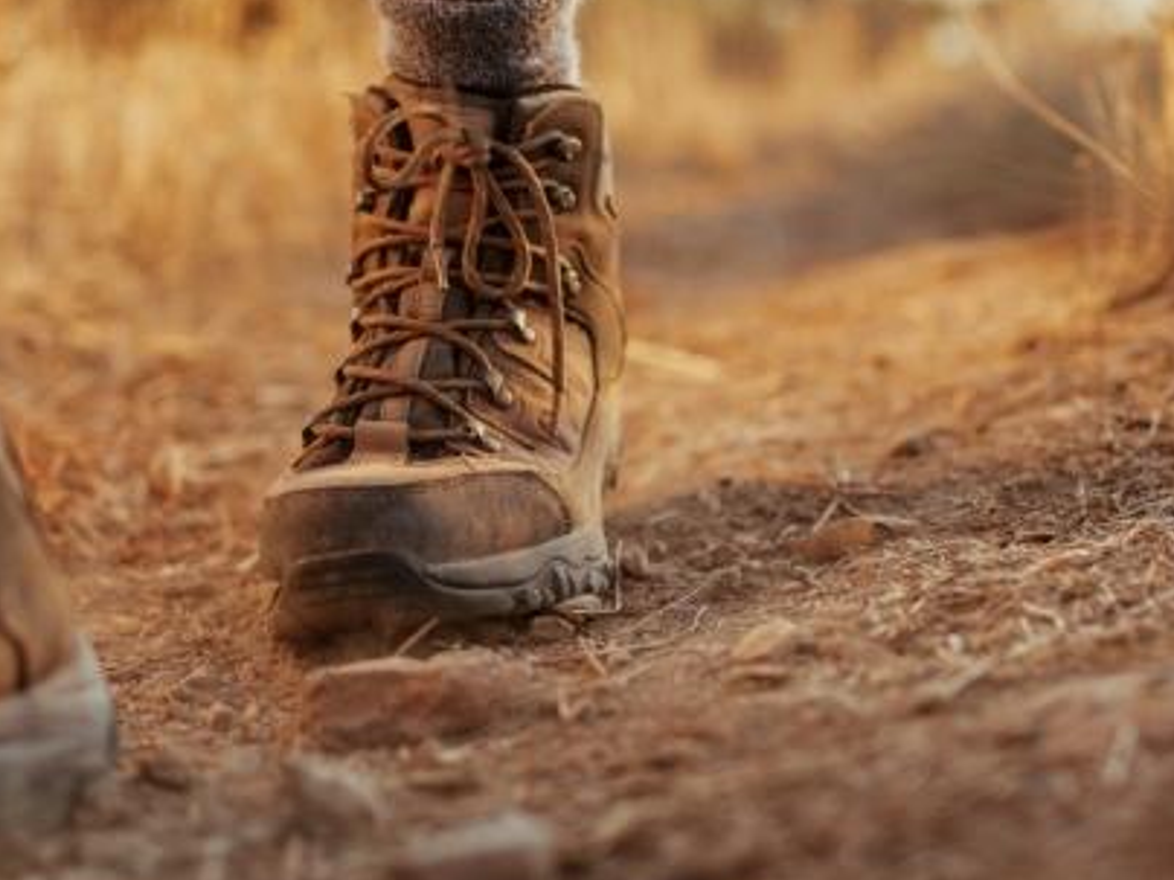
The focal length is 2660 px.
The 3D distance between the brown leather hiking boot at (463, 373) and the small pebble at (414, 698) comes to 158 mm.
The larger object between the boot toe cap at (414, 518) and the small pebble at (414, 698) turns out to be the boot toe cap.
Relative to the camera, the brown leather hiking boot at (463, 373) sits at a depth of 938 mm.
